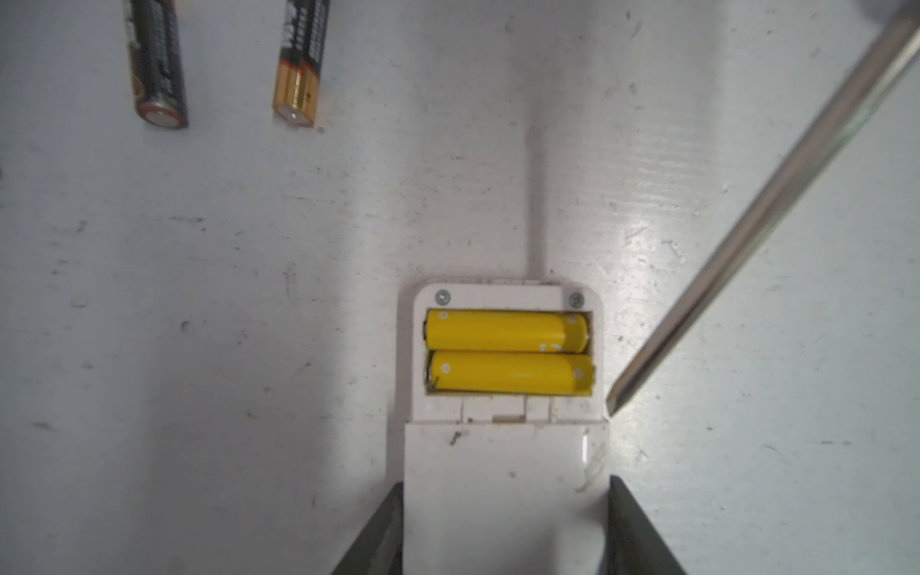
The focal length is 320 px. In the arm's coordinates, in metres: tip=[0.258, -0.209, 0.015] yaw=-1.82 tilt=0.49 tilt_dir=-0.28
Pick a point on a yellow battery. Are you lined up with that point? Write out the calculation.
Yellow battery: pixel (461, 330)
Spot straight below the gripper: (492, 501)
Error right in the picture: about -0.008 m
Error up in the picture: about 0.047 m
Picture right, in the arm's axes = (cos(yaw), sin(yaw)) = (cos(-1.82), sin(-1.82)) = (-0.247, -0.969)
Picture up, in the arm's axes = (-sin(yaw), cos(yaw)) = (0.969, -0.247)
Move = error right * picture right + error up * picture up = -0.008 * (-0.247, -0.969) + 0.047 * (0.969, -0.247) = (0.048, -0.004) m
Target = tip + move = (0.258, -0.209) + (0.048, -0.004) = (0.306, -0.213) m
Length of the move = sqrt(0.048^2 + (-0.004)^2) = 0.048 m
Lined up (within 0.02 m)? 0.048 >= 0.02, so no
